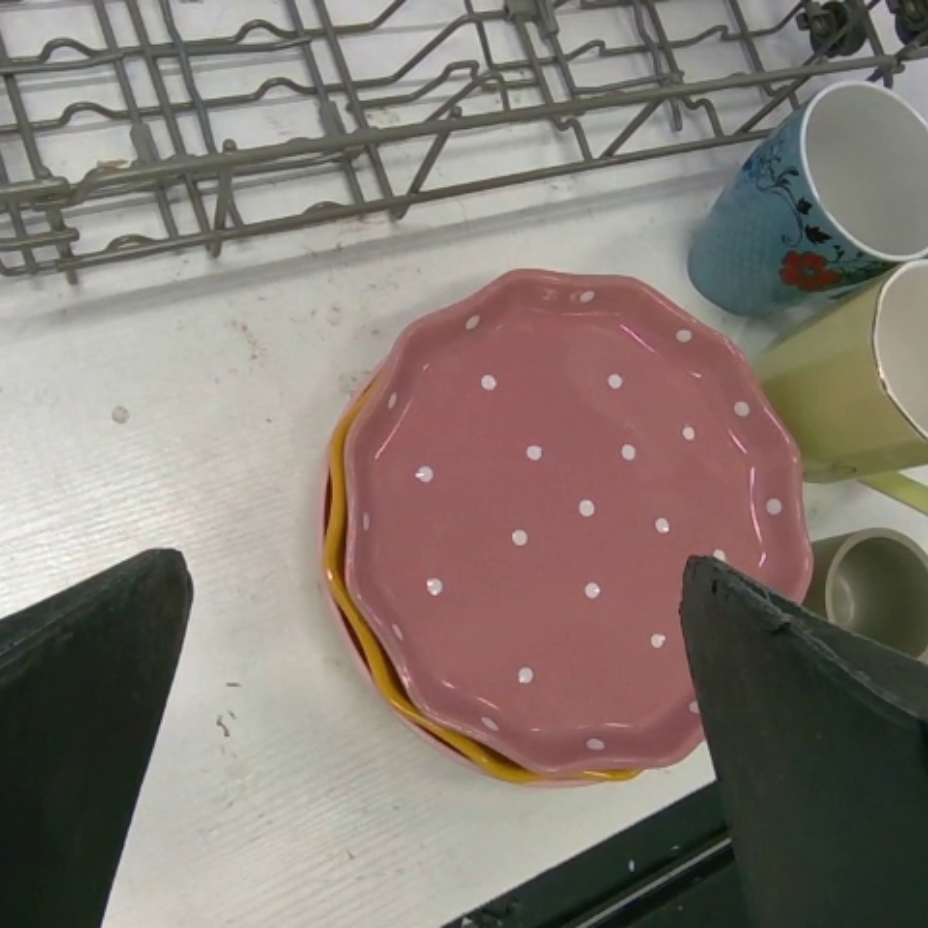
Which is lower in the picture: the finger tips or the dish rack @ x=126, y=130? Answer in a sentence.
In the picture, the finger tips appear lower than the dish rack @ x=126, y=130.

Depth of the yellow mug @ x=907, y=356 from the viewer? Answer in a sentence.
The distance between the lens and the yellow mug @ x=907, y=356 is 361 millimeters.

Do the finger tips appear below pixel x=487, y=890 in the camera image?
No.

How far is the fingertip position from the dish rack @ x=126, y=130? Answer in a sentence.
The distance separating the dish rack @ x=126, y=130 from the fingertips is 297 millimeters.

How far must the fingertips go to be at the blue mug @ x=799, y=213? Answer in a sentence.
Right now, the blue mug @ x=799, y=213 is 273 millimeters from the gripper tips.

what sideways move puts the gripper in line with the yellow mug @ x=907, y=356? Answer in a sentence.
The arm's lateral step to align the jaws with the yellow mug @ x=907, y=356 is 196 millimeters right.

